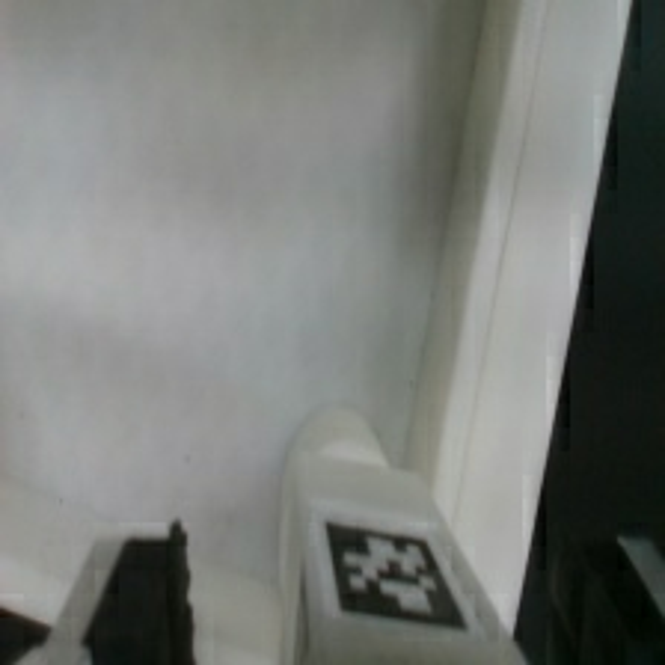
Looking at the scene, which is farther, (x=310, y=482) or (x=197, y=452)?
(x=197, y=452)

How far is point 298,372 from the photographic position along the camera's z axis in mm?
141

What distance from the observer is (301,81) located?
135 millimetres

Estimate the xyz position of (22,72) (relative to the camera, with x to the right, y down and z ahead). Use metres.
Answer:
(-0.085, -0.039, 0.127)

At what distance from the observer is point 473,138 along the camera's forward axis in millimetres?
131

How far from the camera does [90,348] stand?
13.3 centimetres

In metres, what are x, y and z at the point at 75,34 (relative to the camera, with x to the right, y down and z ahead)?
(-0.071, -0.045, 0.128)

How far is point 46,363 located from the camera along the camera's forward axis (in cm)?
13.2

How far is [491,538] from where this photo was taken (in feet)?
0.401

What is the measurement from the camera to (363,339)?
0.142m

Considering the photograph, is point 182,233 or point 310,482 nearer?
point 310,482

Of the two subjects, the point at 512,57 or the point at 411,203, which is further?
the point at 411,203

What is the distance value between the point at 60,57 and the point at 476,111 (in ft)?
0.376

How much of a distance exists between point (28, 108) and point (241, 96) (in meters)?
0.057

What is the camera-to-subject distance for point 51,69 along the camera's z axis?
12.8 centimetres

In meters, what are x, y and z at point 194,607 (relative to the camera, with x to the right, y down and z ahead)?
(-0.037, 0.041, 0.123)

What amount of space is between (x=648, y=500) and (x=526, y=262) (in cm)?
8.2

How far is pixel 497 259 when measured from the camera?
0.117 meters

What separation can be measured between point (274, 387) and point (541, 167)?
0.263ft

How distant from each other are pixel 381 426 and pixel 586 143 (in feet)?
0.230

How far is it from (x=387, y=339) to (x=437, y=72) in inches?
1.85
